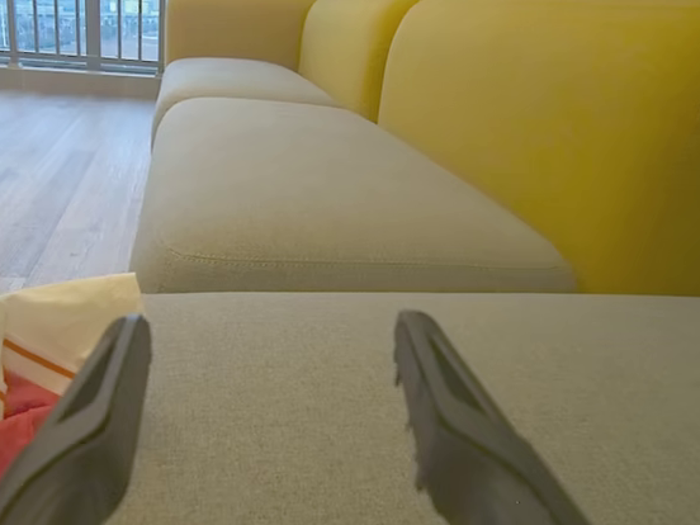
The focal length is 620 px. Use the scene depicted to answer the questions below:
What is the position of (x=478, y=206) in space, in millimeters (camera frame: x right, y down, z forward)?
(190, -84, 960)

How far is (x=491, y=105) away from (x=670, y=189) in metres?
0.448

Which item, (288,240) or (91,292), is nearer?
(91,292)

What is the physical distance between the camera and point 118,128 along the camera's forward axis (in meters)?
2.861

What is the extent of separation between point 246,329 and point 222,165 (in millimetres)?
560

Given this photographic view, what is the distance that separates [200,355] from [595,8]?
0.830m

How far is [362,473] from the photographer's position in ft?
1.055

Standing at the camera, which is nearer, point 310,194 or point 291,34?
point 310,194

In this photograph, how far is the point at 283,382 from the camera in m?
0.389

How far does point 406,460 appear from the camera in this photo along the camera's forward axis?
336mm

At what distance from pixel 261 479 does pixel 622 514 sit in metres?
0.183

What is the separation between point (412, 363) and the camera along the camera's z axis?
0.098 meters

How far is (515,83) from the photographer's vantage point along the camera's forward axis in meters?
1.088

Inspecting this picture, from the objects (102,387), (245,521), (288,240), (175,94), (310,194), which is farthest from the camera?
(175,94)

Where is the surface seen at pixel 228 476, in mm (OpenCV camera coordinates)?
(-61, 109, 307)

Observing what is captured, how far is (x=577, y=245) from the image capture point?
2.938ft

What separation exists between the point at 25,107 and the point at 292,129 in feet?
7.903

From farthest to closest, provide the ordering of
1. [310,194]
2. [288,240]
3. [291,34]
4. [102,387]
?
[291,34]
[310,194]
[288,240]
[102,387]

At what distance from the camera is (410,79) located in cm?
156.8

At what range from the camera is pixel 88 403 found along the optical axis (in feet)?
0.269

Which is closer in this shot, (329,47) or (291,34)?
(329,47)

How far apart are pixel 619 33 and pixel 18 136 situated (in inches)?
94.35

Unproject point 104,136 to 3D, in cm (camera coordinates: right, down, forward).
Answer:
(-109.2, -56.8, 267.5)
